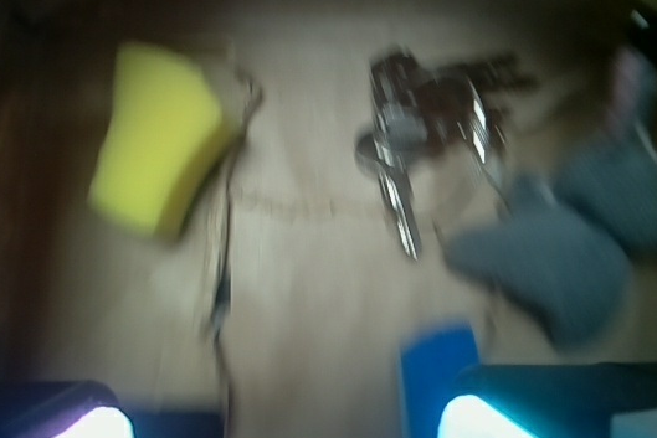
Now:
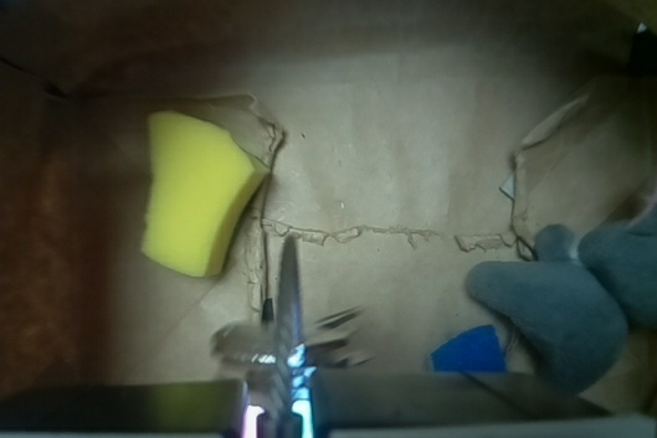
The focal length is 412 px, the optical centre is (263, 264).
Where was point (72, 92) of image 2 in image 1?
[38, 28]
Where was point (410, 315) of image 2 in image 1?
[381, 301]
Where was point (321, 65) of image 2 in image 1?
[307, 26]
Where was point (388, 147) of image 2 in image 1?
[371, 118]
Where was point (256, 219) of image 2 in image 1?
[222, 184]
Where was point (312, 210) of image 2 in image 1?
[284, 178]
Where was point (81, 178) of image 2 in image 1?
[36, 122]
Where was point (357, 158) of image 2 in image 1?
[337, 127]
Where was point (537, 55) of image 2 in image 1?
[531, 39]
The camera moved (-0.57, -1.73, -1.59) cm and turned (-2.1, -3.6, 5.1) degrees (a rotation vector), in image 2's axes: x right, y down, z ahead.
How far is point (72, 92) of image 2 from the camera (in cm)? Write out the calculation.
Match in image 1: (38, 28)
Lens distortion: too large to triangulate
Depth by eye ≈ 17.1 cm
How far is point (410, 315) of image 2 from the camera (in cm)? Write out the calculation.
Match in image 1: (381, 301)
Lens distortion: small
Corrected for the turn = (381, 301) rotated by (2.1, 3.6, -5.1) degrees = (411, 274)
Parallax in y = 274 − 315 = -41 px
Pixels from centre = 274 − 264 = 10 px
Depth = (focal length × move down − pixels from centre × move ahead) ÷ parallax = (412 × (-1.73) − 10 × (-1.59)) ÷ (-41) = (-712.76 − (-15.9)) ÷ (-41) = -696.86 ÷ (-41) = 17.0 cm
